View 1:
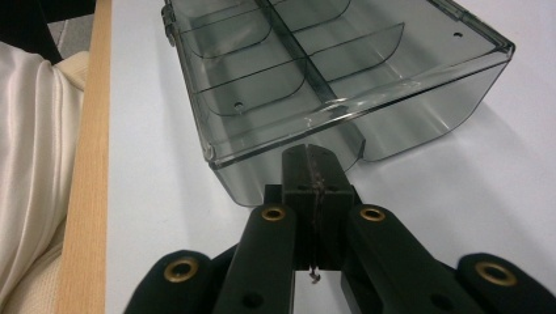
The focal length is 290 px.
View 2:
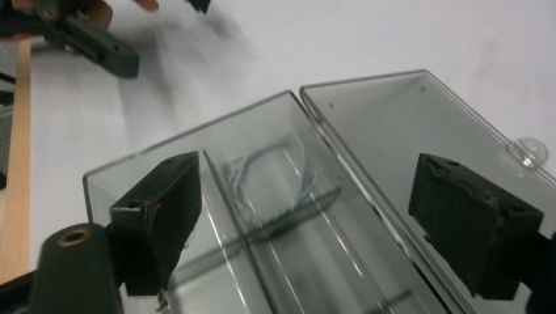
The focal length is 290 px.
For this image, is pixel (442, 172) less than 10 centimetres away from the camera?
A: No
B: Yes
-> B
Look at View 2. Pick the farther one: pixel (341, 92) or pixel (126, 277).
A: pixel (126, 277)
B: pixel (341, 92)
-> B
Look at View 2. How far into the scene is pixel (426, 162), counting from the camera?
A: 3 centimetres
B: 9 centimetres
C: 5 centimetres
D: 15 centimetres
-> B
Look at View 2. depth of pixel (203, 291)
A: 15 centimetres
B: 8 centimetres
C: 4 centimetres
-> A
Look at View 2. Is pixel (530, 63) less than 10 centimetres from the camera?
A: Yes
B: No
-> B
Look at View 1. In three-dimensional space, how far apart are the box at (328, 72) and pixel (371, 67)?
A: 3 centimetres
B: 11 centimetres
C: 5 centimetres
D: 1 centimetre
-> A
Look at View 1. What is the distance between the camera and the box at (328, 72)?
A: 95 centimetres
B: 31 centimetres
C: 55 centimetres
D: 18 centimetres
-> D
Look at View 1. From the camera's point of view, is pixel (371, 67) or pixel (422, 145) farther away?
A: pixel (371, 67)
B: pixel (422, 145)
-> A
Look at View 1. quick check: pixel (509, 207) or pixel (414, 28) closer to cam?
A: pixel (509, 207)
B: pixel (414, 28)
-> A
